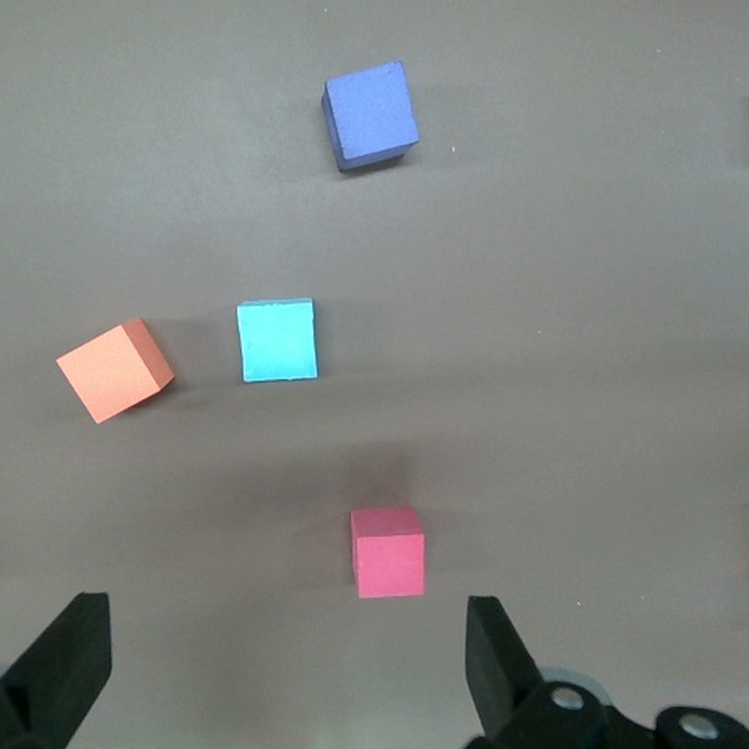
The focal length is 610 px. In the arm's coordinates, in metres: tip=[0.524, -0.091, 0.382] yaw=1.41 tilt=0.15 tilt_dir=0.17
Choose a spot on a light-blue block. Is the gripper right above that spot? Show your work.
Light-blue block: pixel (273, 326)
Spot straight below the gripper: (295, 365)
Offset right in the picture ~ -0.016 m
Offset up in the picture ~ 0.031 m
Picture right, in the arm's axes = (cos(yaw), sin(yaw)) = (cos(1.41), sin(1.41)) = (0.160, 0.987)
Picture up, in the arm's axes = (-sin(yaw), cos(yaw)) = (-0.987, 0.160)
Move = offset right * picture right + offset up * picture up = -0.016 * (0.160, 0.987) + 0.031 * (-0.987, 0.160) = (-0.033, -0.011) m
Target = tip + move = (0.524, -0.091) + (-0.033, -0.011) = (0.491, -0.102) m
Distance to move = sqrt((-0.033)**2 + (-0.011)**2) = 0.035 m
Lined up (within 0.02 m)? 0.035 >= 0.02, so no
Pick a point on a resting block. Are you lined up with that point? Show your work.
Resting block: pixel (367, 102)
Spot straight below the gripper: (295, 365)
Offset right in the picture ~ 0.059 m
Offset up in the picture ~ 0.195 m
Picture right, in the arm's axes = (cos(yaw), sin(yaw)) = (cos(1.41), sin(1.41)) = (0.160, 0.987)
Picture up, in the arm's axes = (-sin(yaw), cos(yaw)) = (-0.987, 0.160)
Move = offset right * picture right + offset up * picture up = 0.059 * (0.160, 0.987) + 0.195 * (-0.987, 0.160) = (-0.183, 0.089) m
Target = tip + move = (0.524, -0.091) + (-0.183, 0.089) = (0.341, -0.002) m
Distance to move = sqrt((-0.183)**2 + 0.089**2) = 0.203 m
Lined up (within 0.02 m)? 0.203 >= 0.02, so no
